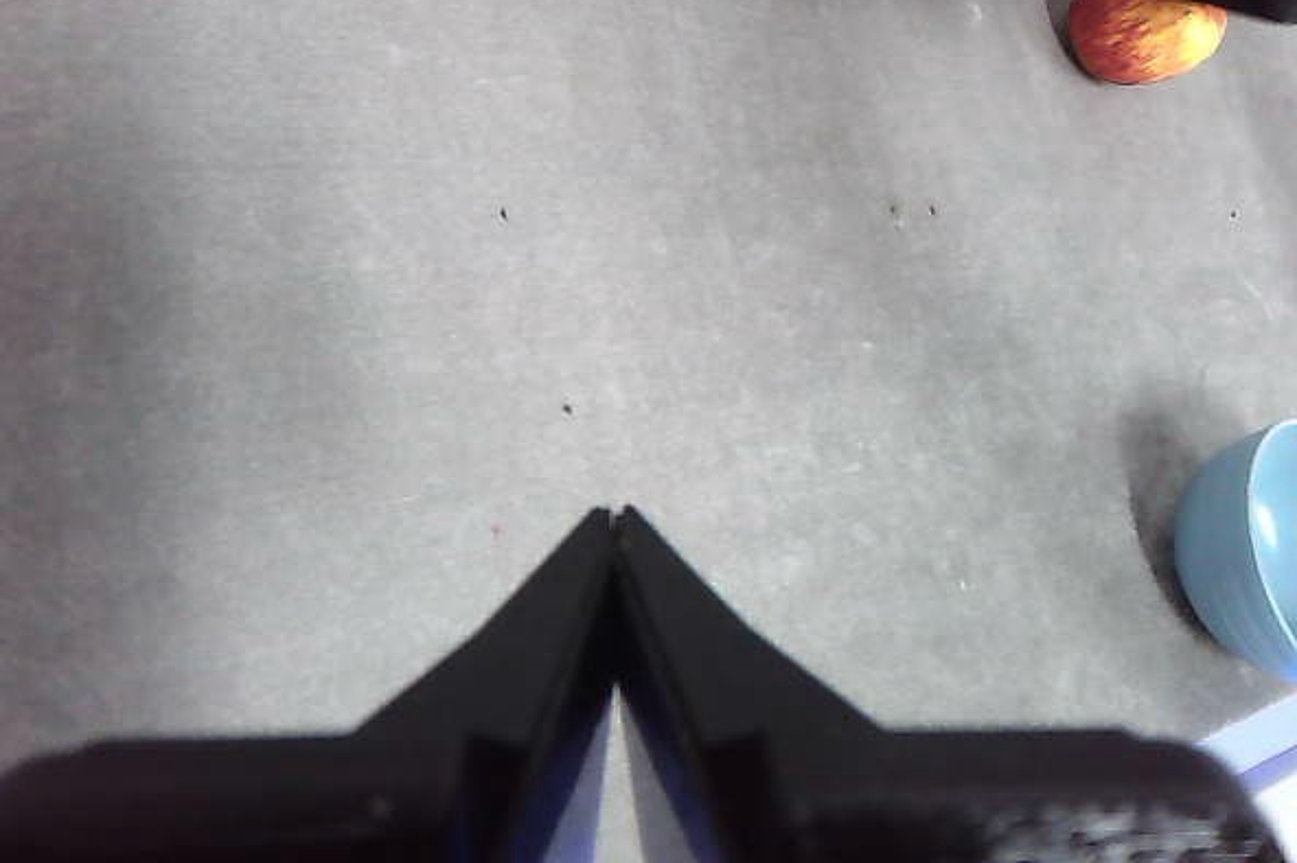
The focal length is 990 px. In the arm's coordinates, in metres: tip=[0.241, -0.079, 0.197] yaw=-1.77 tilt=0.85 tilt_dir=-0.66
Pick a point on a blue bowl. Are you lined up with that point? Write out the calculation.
Blue bowl: pixel (1236, 528)
Where the gripper would land if lowered straight down: (317, 671)
Offset right in the image ≈ 0.364 m
Offset up in the image ≈ 0.060 m
Image right, in the arm's axes = (cos(yaw), sin(yaw)) = (cos(-1.77), sin(-1.77)) = (-0.198, -0.980)
Image up, in the arm's axes = (-sin(yaw), cos(yaw)) = (0.980, -0.198)
Move = offset right × image right + offset up × image up = 0.364 × (-0.198, -0.980) + 0.060 × (0.980, -0.198) = (-0.013, -0.369) m
Goal = tip + move = (0.241, -0.079) + (-0.013, -0.369) = (0.228, -0.448) m
Length of the move = √((-0.013)² + (-0.369)²) = 0.369 m
Lined up (within 0.02 m)? 0.369 ≥ 0.02, so no
